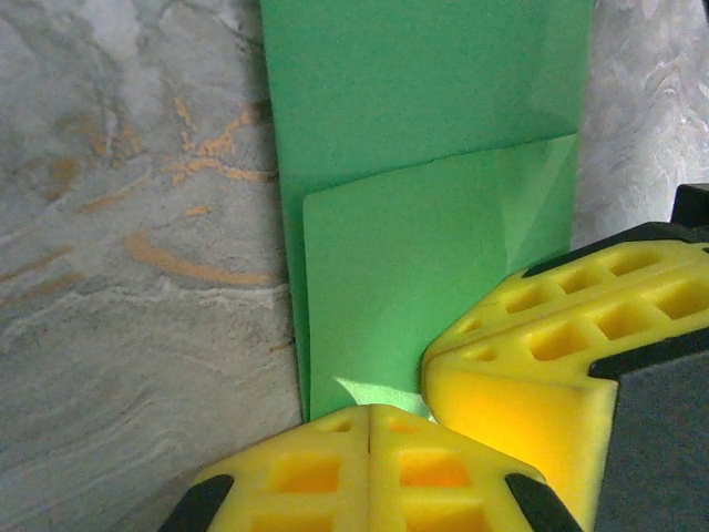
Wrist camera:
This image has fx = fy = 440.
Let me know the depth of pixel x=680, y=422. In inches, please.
Depth: 2.7in.

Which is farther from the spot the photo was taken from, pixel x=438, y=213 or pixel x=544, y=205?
Probably pixel x=544, y=205.

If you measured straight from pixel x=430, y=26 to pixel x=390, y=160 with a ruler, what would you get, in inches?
The distance is about 1.0in.

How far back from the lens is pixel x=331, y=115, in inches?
2.8in from the camera.

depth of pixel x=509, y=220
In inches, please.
Estimated at 4.3in.

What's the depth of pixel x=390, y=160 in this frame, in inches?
The camera is 3.2in from pixel x=390, y=160.

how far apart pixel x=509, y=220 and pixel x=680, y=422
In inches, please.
2.2in

